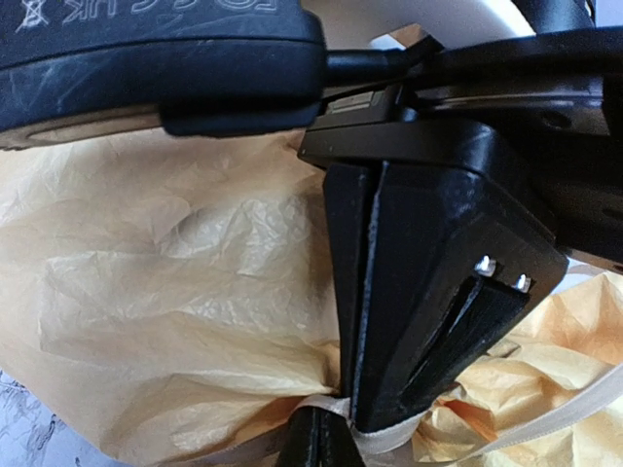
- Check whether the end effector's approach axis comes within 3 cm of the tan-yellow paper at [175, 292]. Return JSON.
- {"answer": false}
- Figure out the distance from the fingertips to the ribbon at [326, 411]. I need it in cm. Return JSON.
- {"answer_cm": 1.4}
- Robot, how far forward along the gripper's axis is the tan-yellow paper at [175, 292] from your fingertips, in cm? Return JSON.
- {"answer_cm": 1.4}
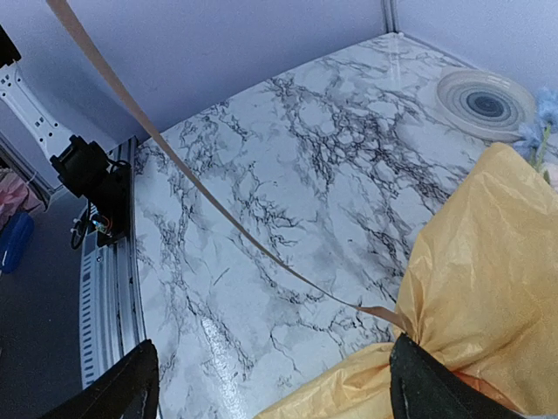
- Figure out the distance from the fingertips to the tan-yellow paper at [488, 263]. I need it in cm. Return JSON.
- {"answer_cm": 18.4}
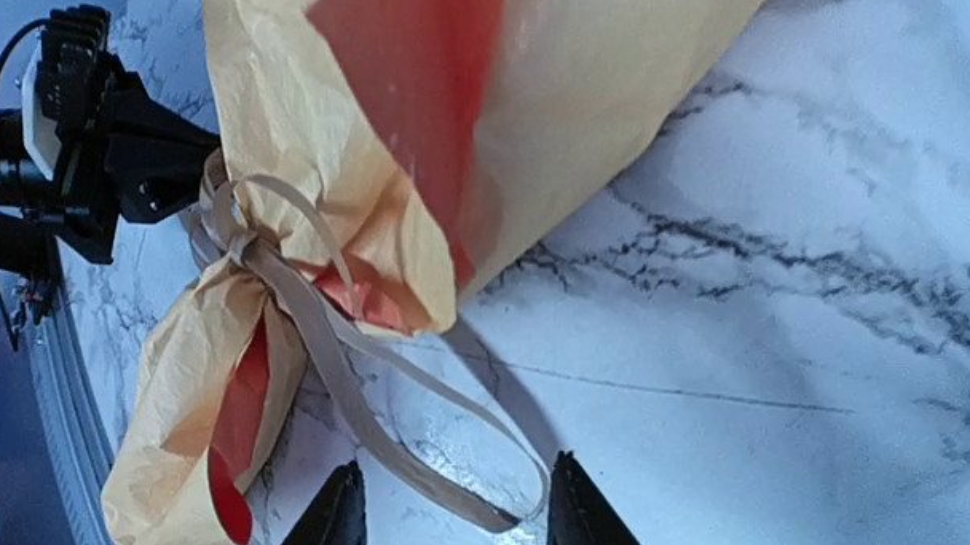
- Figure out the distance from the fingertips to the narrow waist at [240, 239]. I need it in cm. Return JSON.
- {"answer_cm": 14.1}
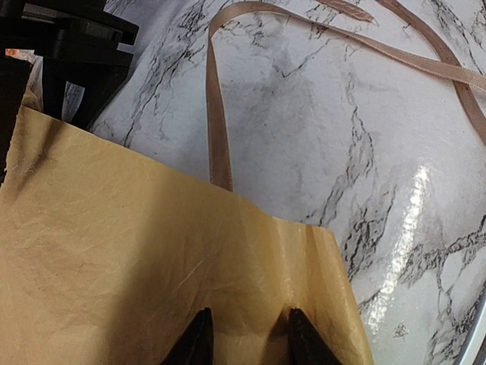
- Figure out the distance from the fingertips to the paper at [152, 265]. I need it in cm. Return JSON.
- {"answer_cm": 5.0}
